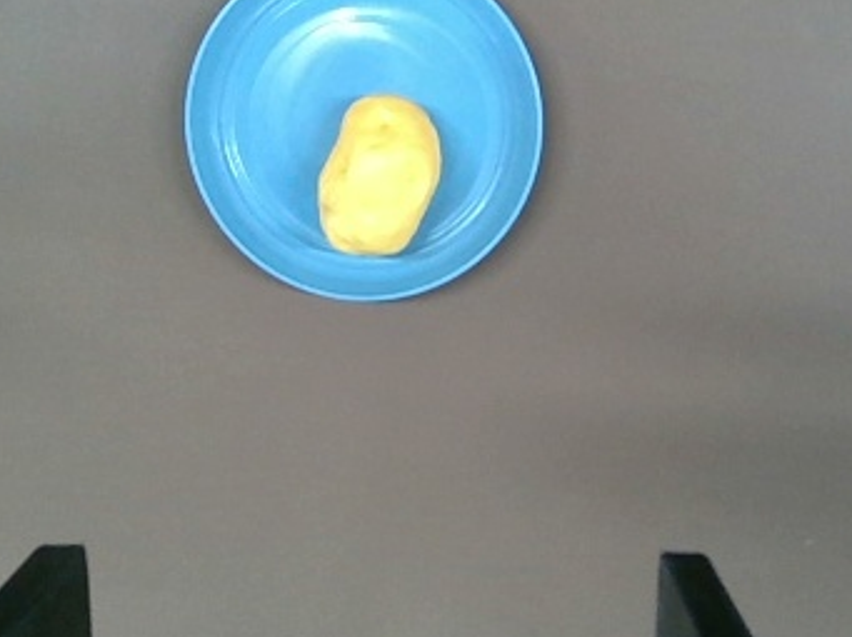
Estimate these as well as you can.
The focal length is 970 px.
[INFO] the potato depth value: 51.1 centimeters
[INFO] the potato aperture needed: 6.0 centimeters
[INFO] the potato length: 8.9 centimeters
